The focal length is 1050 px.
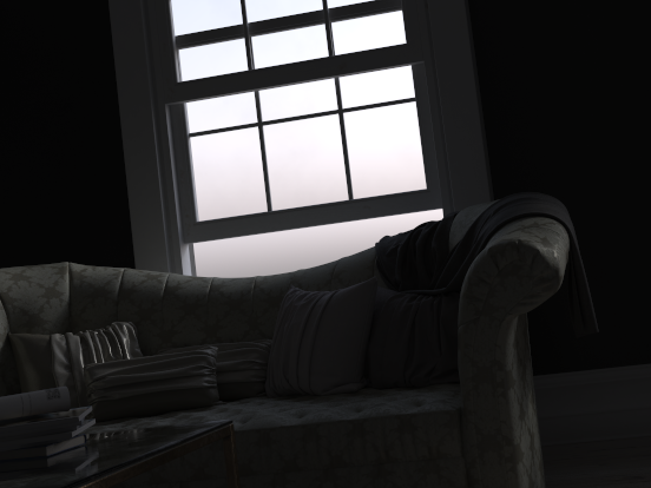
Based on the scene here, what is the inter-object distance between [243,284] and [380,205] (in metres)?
0.81

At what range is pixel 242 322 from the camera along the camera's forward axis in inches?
183

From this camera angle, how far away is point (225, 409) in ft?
13.4

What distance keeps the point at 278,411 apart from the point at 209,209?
182 cm

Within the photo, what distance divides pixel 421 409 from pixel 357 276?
1.15 metres

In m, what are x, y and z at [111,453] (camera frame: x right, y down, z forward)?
(-0.45, 0.44, 2.30)

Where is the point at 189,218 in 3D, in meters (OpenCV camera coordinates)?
(-0.69, -0.13, 5.44)

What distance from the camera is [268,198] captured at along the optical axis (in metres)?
5.33

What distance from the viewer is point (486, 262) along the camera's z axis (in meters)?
3.36

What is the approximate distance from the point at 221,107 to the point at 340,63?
0.69 metres

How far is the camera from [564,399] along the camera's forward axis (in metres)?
4.90

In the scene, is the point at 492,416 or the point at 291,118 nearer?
the point at 492,416

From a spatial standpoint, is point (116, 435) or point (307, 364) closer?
point (116, 435)

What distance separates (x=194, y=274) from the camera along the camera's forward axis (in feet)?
19.1

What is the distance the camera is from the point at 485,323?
11.0ft

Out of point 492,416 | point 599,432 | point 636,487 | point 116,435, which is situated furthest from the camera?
point 599,432

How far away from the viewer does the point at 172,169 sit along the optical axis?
542cm

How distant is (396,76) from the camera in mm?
5148

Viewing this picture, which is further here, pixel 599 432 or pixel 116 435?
pixel 599 432

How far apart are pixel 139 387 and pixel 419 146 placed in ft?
5.89

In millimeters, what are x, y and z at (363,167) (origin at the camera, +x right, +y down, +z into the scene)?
(191, -378, 5194)

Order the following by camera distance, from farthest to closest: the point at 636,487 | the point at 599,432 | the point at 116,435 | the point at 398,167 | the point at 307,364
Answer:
the point at 398,167 > the point at 599,432 > the point at 307,364 > the point at 636,487 > the point at 116,435

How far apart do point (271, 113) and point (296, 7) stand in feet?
1.80
